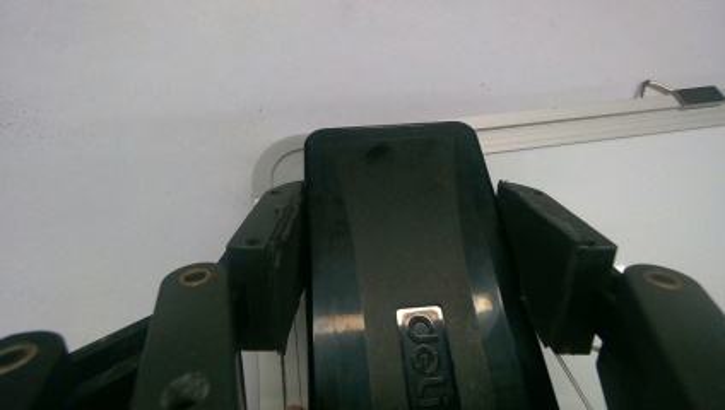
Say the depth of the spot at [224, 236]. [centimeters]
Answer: It's 13.2 cm away.
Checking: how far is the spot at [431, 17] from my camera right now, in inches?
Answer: 7.6 in.
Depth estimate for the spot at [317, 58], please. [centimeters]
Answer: 17.7 cm from the camera.
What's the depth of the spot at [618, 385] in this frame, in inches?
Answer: The camera is 2.4 in from the spot at [618, 385].
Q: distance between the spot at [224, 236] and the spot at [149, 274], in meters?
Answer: The distance is about 0.027 m.
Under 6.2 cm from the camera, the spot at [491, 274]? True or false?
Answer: false
